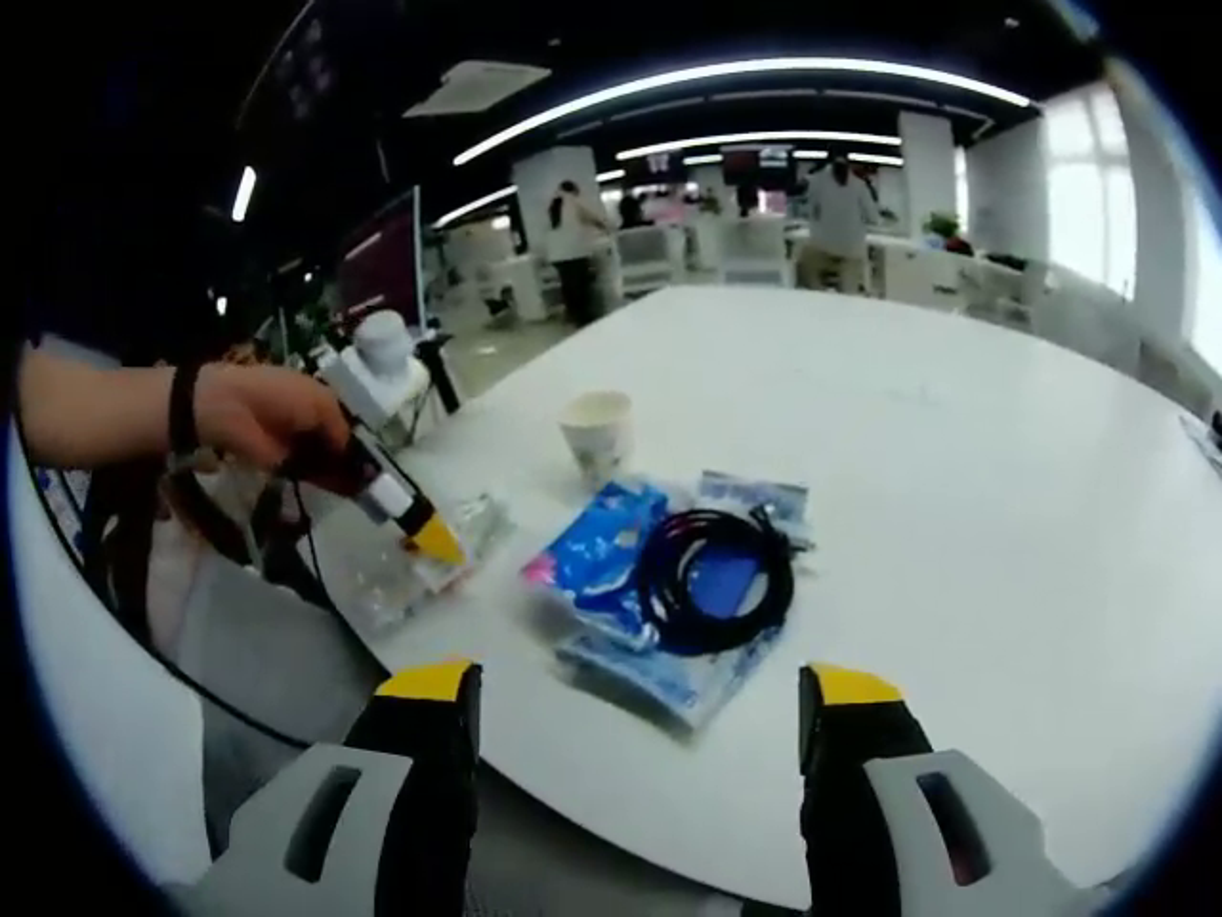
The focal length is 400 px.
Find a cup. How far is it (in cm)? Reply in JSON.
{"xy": [604, 457], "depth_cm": 37.2}
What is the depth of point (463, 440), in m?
0.56
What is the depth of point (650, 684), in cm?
21.3
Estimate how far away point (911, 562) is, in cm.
26.3
